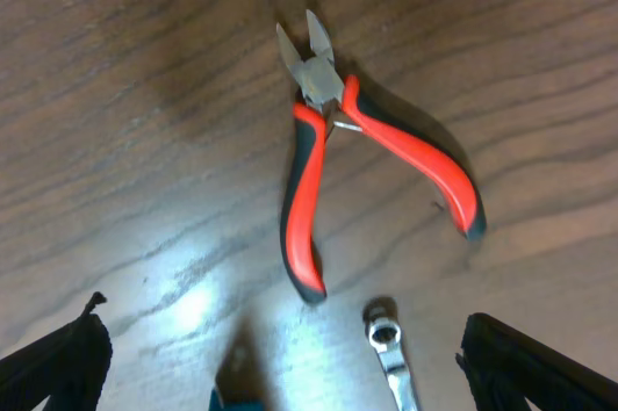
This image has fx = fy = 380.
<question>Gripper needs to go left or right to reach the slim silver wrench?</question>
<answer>Right.</answer>
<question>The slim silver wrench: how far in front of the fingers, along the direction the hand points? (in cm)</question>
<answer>6.3 cm.</answer>
